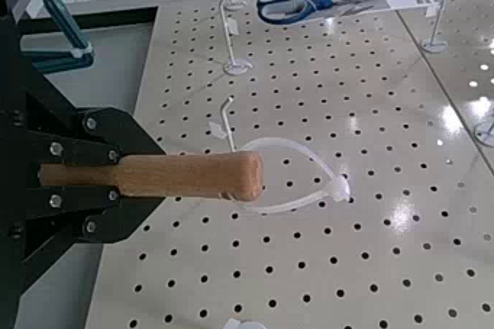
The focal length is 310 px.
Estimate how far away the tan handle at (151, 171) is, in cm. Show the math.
Physical span: about 1.5 cm
Edge pixels: (151, 155), (151, 196)
Span in the image = 196 - 155 = 41 px
Depth = focal length * physical span / span in the image = 310 * 1.5 / 41 = 11.3 cm
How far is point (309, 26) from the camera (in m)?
0.49
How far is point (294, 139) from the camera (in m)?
0.36
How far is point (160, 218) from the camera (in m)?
0.31
